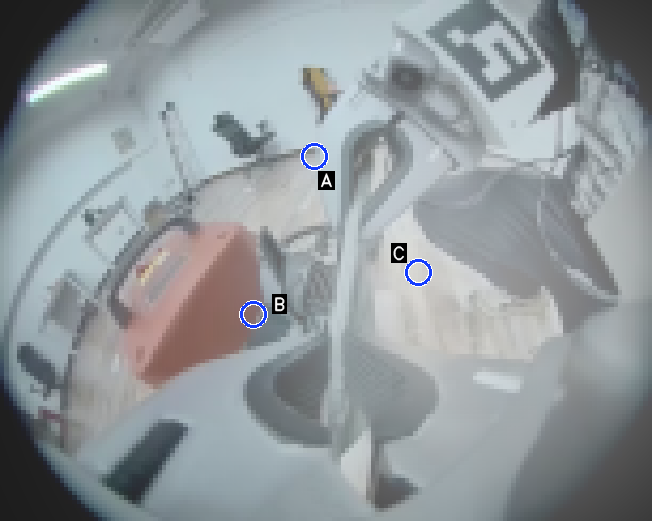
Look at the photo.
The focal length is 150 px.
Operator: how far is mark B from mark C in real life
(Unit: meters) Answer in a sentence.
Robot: From mark C to mark B it is 0.61m.
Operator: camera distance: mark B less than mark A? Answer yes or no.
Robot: yes
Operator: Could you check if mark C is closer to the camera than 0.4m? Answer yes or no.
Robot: no
